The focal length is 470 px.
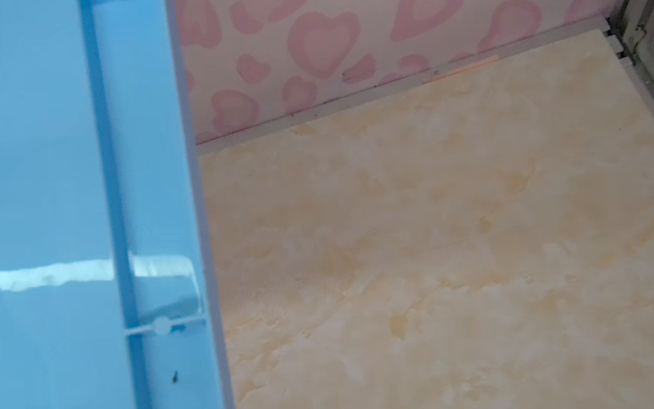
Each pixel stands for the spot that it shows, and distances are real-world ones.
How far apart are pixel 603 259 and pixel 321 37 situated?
1.048ft

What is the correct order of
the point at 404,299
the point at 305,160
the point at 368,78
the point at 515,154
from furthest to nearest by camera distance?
the point at 368,78 > the point at 305,160 > the point at 515,154 > the point at 404,299

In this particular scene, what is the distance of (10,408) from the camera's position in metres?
0.098

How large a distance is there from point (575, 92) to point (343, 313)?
287 millimetres

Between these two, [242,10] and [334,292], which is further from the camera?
[242,10]

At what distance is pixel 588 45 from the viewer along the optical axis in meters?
0.526

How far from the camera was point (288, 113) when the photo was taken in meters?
0.582

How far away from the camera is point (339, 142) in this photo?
522 millimetres

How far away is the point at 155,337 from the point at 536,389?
341 mm

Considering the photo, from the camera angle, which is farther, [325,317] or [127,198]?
[325,317]

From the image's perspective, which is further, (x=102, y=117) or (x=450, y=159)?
(x=450, y=159)

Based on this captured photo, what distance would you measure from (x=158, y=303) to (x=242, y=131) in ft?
1.629

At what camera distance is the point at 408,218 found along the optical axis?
457 millimetres

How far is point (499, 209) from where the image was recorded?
44.8 cm

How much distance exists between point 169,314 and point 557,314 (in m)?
0.364

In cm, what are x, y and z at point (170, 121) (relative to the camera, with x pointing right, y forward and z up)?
(-3.6, 10.6, 1.7)

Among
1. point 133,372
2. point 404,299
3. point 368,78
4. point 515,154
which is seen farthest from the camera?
point 368,78

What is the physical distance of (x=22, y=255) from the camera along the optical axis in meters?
0.104

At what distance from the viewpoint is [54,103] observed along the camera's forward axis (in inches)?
4.30

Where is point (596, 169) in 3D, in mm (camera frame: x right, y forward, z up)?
(221, 453, 22)

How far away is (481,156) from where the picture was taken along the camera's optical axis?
1.581 ft

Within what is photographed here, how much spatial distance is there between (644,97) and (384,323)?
303 mm

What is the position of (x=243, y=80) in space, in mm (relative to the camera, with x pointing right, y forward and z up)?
(-96, 539, 125)
